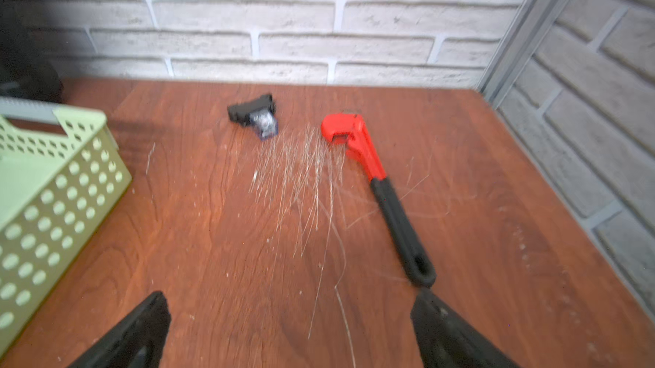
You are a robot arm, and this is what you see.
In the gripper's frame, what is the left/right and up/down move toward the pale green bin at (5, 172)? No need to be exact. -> The gripper should go 0.35 m left and 0.06 m down.
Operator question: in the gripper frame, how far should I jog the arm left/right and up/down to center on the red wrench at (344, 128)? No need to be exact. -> The in-plane displacement from the gripper axis to the red wrench at (344, 128) amounts to 0.07 m right and 0.02 m down.
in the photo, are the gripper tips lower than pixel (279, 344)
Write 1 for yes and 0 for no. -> 0.
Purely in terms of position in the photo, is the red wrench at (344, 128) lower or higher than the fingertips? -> The red wrench at (344, 128) is higher in the photo.
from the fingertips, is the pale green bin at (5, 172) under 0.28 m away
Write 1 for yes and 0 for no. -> 0
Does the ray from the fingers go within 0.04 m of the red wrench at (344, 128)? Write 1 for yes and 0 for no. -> 0
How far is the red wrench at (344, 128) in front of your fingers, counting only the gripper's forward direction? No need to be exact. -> Estimated 0.25 m.
